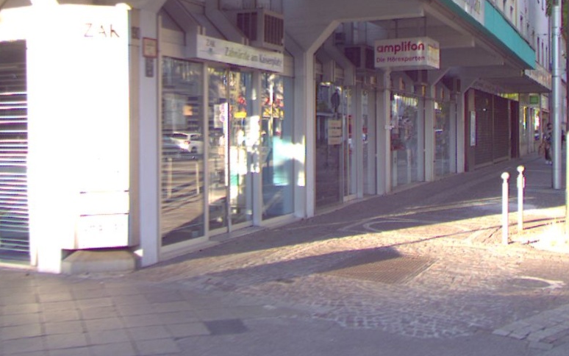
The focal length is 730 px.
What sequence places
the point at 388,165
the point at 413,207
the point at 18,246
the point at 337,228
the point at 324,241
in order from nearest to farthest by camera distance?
the point at 18,246 → the point at 324,241 → the point at 337,228 → the point at 413,207 → the point at 388,165

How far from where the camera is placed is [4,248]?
8.27 m

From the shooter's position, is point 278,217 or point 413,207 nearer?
point 278,217

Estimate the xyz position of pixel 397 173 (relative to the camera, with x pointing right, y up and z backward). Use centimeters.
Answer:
(282, 13, -1868)

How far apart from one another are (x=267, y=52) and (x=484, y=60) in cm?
1116

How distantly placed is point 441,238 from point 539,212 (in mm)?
3993

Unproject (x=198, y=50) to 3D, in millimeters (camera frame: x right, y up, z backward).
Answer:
(-1035, 1478, -8661)

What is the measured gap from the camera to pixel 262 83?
39.5 feet

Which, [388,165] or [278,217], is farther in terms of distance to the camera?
[388,165]

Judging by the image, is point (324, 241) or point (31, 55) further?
point (324, 241)

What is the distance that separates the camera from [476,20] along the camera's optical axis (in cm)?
1381

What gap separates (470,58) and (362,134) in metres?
5.52

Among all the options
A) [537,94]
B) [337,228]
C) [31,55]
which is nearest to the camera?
[31,55]

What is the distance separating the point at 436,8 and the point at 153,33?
622cm

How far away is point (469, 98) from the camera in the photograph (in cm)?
2512

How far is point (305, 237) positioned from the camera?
9586 millimetres

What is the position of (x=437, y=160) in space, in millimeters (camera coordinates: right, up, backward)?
(4889, 556, -23963)

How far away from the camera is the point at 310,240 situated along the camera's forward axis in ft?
31.1

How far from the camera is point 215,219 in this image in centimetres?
1119

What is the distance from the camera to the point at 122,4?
7.32 m

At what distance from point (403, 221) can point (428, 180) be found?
26.7 feet

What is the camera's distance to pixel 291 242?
30.0ft

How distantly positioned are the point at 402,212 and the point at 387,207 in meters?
0.65
